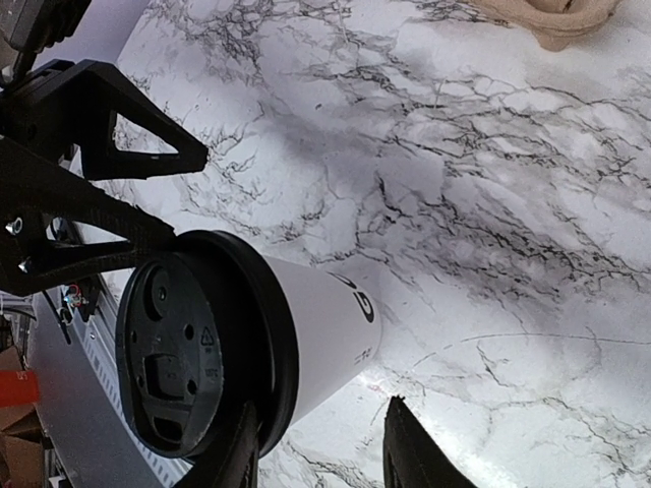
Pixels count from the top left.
Query: Has the spot at (x=310, y=381) got more than 200 mm of space between it and the camera? (yes/no)
Result: No.
Query: Estimate depth: the spot at (x=460, y=155). [mm]
Result: 183
Query: i need the depth for the spot at (x=472, y=409)
[mm]
Result: 163
Query: What distance separates the spot at (x=519, y=23) from the camera? [mm]
Result: 127
Query: The spot at (x=561, y=307) is how far from the camera? [mm]
Result: 147
